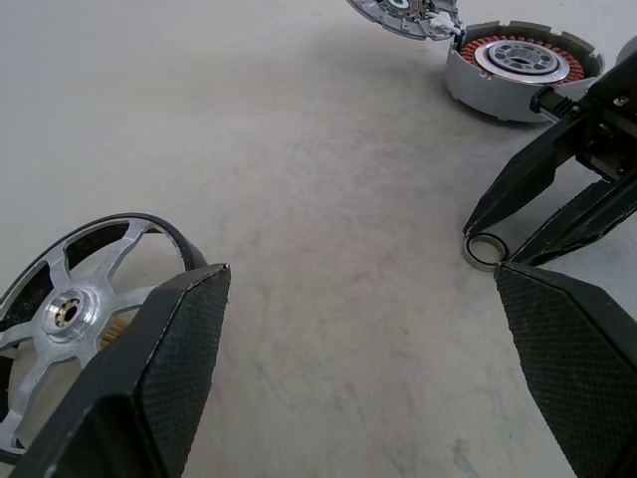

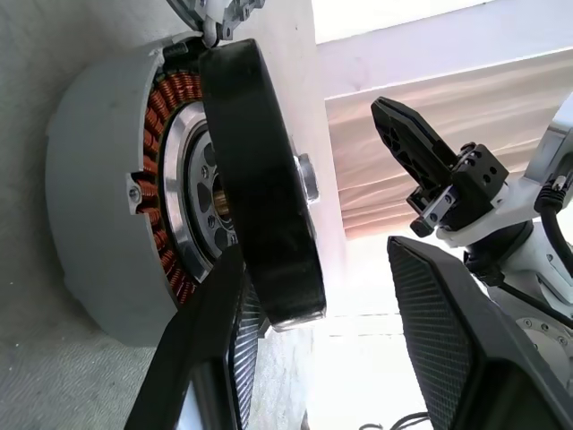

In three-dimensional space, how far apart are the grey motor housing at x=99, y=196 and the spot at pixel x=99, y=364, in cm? Approx. 5.2 cm.
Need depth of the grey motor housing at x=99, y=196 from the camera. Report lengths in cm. Approx. 8.2 cm.
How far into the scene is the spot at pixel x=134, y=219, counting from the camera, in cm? Approx. 8.1 cm.
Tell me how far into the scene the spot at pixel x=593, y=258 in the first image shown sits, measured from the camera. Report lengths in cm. Approx. 16.3 cm.
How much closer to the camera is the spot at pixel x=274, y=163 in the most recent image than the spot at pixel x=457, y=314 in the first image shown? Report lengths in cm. 7.7 cm.
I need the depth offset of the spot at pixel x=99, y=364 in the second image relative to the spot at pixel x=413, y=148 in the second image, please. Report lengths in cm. Approx. -12.6 cm.
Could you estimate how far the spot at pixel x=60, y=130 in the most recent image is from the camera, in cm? Approx. 8.7 cm.
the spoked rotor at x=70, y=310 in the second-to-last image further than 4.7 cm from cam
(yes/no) Yes.
